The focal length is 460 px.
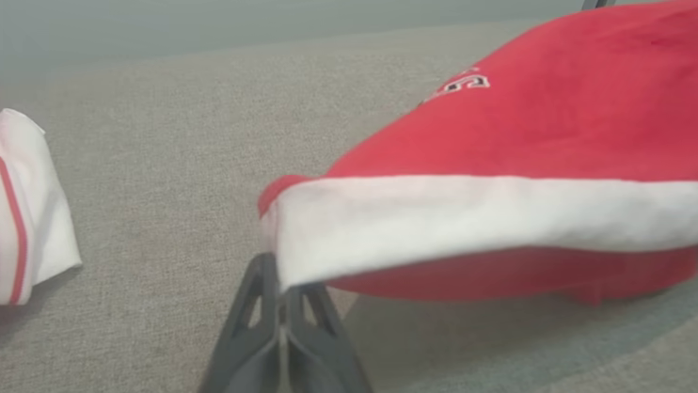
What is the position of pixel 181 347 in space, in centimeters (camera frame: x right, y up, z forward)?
(-6.2, -5.6, 16.6)

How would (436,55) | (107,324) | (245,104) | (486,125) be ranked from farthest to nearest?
(436,55), (245,104), (107,324), (486,125)

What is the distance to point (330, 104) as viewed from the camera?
0.979 feet

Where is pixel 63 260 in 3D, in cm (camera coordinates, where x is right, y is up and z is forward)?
(-11.8, -2.7, 17.9)

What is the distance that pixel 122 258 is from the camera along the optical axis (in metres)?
0.193

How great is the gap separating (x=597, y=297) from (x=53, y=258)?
220mm

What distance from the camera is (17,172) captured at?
197 mm

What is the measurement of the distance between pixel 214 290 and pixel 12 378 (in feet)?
0.258

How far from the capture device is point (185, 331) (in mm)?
171

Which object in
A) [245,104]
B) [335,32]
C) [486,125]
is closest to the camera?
[486,125]

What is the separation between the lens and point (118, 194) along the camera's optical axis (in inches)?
8.77

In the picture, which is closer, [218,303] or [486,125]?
[486,125]

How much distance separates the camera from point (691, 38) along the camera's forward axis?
194mm

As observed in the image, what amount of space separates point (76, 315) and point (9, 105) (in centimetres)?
19.7

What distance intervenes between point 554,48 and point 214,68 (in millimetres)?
254

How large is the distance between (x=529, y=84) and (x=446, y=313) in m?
0.089

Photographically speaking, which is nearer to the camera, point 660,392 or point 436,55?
point 660,392

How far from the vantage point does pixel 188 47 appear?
65.8 centimetres

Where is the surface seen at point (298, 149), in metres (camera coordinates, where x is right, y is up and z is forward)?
(-0.028, 0.026, 0.260)

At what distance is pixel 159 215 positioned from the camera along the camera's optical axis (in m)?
0.213

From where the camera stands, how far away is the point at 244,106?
0.295 metres

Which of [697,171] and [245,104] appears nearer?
[697,171]

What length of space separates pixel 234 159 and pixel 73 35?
0.518 meters
